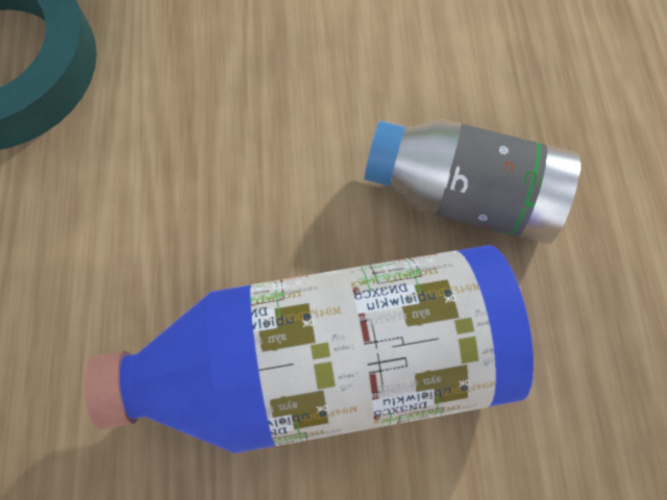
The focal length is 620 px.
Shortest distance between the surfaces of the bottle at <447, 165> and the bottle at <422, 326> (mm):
19
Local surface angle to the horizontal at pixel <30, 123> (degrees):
90
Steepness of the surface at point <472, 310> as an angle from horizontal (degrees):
1
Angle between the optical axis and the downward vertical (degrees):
20
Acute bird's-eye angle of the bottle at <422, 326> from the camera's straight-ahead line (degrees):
80
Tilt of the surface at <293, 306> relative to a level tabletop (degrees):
24
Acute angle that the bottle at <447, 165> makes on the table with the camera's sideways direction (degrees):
16
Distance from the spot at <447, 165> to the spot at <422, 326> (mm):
85
